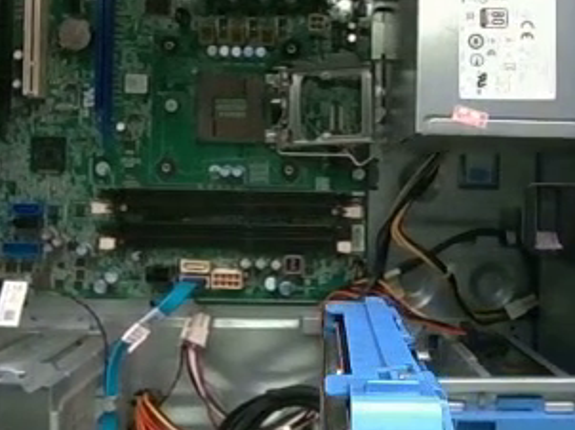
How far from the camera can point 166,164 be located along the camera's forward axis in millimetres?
467

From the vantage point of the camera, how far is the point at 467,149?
1.261 feet

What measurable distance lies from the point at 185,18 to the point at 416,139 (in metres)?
0.18

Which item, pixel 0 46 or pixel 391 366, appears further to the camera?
pixel 0 46

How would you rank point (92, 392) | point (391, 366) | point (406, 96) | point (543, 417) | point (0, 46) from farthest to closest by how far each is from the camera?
point (0, 46), point (92, 392), point (406, 96), point (543, 417), point (391, 366)

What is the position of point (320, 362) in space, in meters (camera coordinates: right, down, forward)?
(0.022, 0.093, 0.477)

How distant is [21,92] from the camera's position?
1.529 ft

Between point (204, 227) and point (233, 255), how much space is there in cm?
2.4

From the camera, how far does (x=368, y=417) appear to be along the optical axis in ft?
0.46

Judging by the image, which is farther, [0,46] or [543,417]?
[0,46]

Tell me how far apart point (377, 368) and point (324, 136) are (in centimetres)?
28.8

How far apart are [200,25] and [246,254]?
0.14m

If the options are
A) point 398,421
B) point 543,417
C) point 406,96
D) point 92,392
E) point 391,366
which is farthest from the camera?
point 92,392

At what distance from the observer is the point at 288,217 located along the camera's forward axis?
46.1 cm

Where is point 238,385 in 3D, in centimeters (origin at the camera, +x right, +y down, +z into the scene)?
(-3.0, 10.7, 48.1)

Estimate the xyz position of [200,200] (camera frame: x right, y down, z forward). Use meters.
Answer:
(-0.052, -0.009, 0.462)

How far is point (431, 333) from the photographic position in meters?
0.43

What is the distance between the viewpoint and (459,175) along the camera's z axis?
1.544 ft

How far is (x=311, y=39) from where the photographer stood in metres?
0.46

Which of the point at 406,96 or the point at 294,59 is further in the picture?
the point at 294,59

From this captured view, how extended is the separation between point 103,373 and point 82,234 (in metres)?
0.09

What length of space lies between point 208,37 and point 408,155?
143 mm

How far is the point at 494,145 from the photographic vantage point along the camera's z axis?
35.0 centimetres
